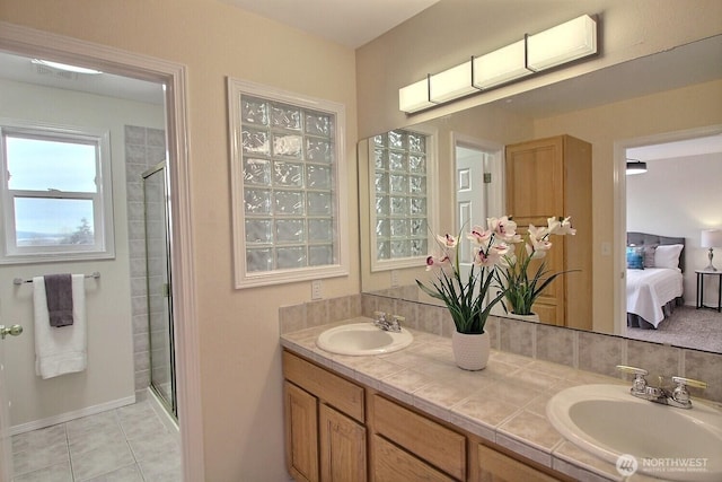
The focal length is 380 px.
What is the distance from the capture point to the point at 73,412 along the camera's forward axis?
2760 mm

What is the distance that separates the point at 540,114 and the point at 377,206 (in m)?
1.00

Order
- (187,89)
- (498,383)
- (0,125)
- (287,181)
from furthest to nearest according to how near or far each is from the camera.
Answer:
(0,125) → (287,181) → (187,89) → (498,383)

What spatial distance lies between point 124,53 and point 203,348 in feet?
4.21

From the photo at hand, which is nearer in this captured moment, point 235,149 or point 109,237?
point 235,149

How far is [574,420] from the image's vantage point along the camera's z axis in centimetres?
110

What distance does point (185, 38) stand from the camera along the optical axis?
5.44 feet

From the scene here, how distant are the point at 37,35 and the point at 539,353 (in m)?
2.22

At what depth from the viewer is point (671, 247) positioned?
1280 millimetres

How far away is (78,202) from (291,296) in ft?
6.43

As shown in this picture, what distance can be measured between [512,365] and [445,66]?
137 cm

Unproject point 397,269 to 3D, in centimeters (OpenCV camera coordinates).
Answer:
(21, 16, 213)

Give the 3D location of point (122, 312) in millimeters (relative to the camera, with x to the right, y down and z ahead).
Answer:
(-1856, 553, 2930)

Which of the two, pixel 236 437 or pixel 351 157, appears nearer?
pixel 236 437

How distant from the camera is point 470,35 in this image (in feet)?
5.52

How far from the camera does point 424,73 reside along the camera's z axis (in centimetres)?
189

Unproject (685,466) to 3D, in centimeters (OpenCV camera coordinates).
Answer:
(70, 49, 82)

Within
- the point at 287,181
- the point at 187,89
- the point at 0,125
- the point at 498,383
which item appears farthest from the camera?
the point at 0,125

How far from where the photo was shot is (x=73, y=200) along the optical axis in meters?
2.75

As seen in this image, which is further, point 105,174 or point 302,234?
point 105,174

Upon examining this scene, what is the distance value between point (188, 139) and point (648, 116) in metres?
1.76

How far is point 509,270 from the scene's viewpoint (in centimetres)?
153

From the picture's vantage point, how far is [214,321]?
5.74 ft
